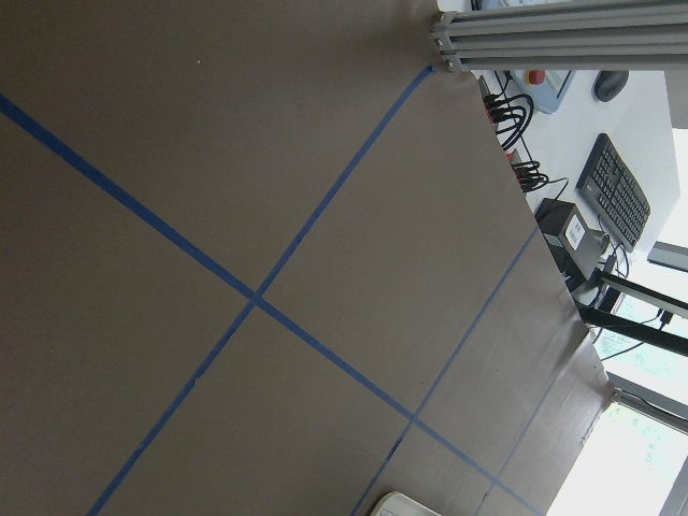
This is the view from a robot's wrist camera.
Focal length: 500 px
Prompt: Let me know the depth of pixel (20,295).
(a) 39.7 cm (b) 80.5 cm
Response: a

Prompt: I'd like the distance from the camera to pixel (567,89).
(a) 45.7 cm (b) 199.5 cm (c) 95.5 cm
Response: c

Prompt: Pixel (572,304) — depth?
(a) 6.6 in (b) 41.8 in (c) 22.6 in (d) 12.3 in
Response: b

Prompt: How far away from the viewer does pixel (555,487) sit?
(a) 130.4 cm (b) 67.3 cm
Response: a

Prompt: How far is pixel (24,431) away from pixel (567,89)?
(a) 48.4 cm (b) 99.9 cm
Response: b

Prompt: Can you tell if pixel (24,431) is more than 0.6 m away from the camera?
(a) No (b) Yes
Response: a

